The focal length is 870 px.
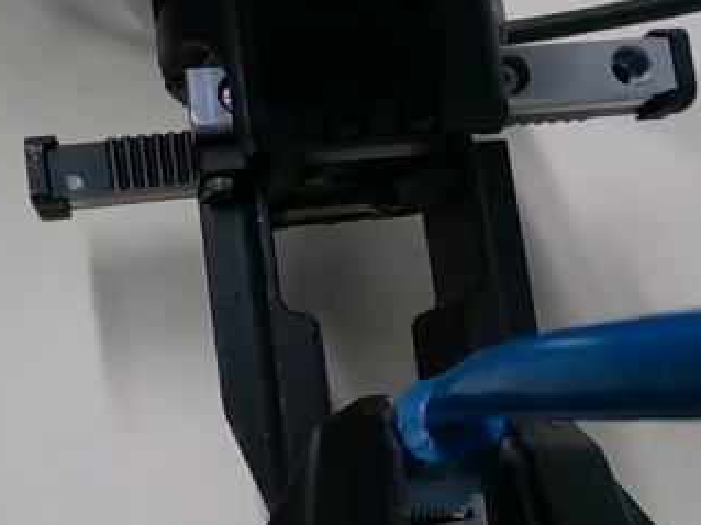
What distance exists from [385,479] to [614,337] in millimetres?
31

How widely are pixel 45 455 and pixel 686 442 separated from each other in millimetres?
123

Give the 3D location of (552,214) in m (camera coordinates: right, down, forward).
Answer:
(0.045, -0.011, 0.197)

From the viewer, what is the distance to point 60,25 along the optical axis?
8.13 inches

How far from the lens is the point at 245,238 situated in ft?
0.416

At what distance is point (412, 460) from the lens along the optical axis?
8.5 centimetres

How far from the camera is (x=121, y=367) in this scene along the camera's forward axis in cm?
16.3

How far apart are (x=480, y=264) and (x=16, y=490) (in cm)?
9.0

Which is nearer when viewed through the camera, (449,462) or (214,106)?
(449,462)

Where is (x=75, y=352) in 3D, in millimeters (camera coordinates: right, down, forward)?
(-52, 17, 164)

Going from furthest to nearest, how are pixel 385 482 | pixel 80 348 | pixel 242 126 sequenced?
pixel 80 348 → pixel 242 126 → pixel 385 482

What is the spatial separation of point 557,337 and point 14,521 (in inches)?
4.82

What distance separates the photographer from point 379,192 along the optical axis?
0.456ft

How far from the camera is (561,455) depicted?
7.6 cm

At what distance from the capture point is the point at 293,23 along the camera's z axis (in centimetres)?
11.9

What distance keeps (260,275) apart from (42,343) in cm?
6.2

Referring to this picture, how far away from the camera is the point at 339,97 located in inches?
4.72

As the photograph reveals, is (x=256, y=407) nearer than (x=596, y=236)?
Yes

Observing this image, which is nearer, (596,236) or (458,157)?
(458,157)

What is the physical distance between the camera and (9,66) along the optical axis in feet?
0.658

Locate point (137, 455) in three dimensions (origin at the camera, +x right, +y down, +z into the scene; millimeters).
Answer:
(-39, 35, 154)

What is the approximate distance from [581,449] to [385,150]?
58 millimetres

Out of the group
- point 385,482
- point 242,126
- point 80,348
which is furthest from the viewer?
point 80,348
